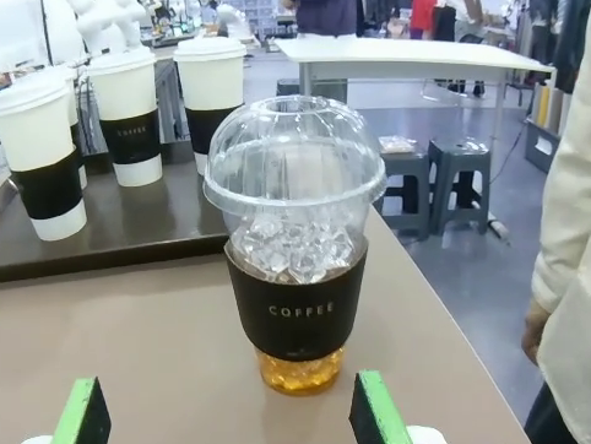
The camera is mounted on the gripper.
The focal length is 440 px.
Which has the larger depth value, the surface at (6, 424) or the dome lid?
the surface at (6, 424)
